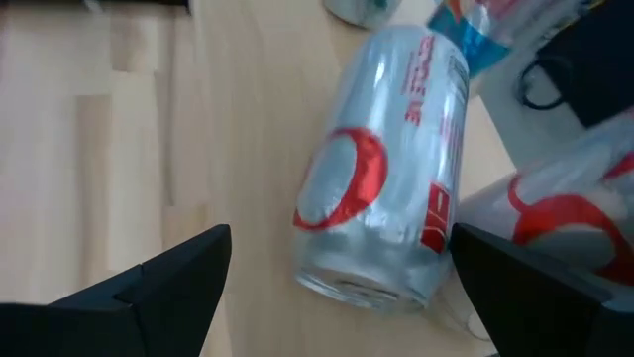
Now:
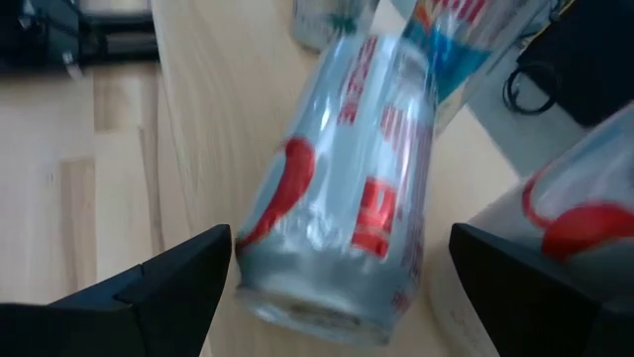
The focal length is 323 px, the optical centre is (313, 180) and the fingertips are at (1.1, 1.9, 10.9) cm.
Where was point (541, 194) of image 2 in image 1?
[526, 187]
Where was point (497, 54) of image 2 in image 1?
[519, 49]
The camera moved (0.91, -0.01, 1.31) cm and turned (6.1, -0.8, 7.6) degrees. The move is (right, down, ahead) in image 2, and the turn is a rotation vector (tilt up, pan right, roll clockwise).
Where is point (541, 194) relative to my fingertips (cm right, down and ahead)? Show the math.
In image 1: (526, 187)
Lens distortion: small
With the camera's turn undone = (526, 187) rotated by (-6.1, 0.8, -7.6) degrees = (535, 193)
Shift in x = 535 - 541 = -6 px, too small to triangulate
Depth ≈ 9.2 cm
Right of the camera = (x - centre x) · depth / focal length = (541 - 313) · 9.2 / 323 = 6.5 cm
Down from the camera = (y - centre y) · depth / focal length = (194 - 180) · 9.2 / 323 = 0.4 cm
From the fingertips = (right, down, depth) - fingertips = (6.5, 0.4, 9.2) - (1.1, 1.9, 10.9) = (5.4, -1.5, -1.7) cm
Is that point where the fingertips would close? no
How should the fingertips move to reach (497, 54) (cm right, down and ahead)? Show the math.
In image 1: (519, 49)
Lens distortion: small
With the camera's turn undone = (519, 49) rotated by (-6.1, 0.8, -7.6) degrees = (501, 61)
Shift in y = 61 - 54 = 7 px, too small to triangulate
Depth ≈ 15.8 cm
Right of the camera ≈ 9.2 cm
Down from the camera ≈ -6.3 cm
From the fingertips = (right, down, depth) - fingertips = (9.2, -6.3, 15.8) - (1.1, 1.9, 10.9) = (8.1, -8.2, 4.9) cm
Is that point where the fingertips would close? no
